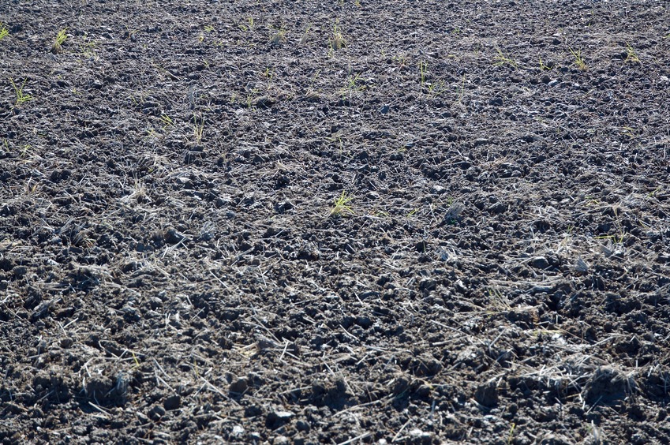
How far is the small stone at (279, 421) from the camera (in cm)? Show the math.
Endpoints: (266, 425), (292, 412)
Real size ≈ 9.7 cm
Size in the image = √((292 − 266)² + (425 − 412)²) = 29 px
Focal length ≈ 670 px
Depth = focal length × real size / size in the image = 670 × 9.7 / 29 = 224.1 cm
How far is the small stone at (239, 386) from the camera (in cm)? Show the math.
Endpoints: (229, 386), (248, 386)
Real size ≈ 6.5 cm
Size in the image = 248 − 229 = 19 px
Depth = focal length × real size / size in the image = 670 × 6.5 / 19 = 229.2 cm
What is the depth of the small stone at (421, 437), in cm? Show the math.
Endpoints: (410, 436), (432, 436)
Real size ≈ 6.8 cm
Size in the image = 432 − 410 = 22 px
Depth = focal length × real size / size in the image = 670 × 6.8 / 22 = 207.1 cm
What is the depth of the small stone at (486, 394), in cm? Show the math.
Endpoints: (488, 382), (488, 408)
Real size ≈ 8.7 cm
Size in the image = 408 − 382 = 26 px
Depth = focal length × real size / size in the image = 670 × 8.7 / 26 = 224.2 cm
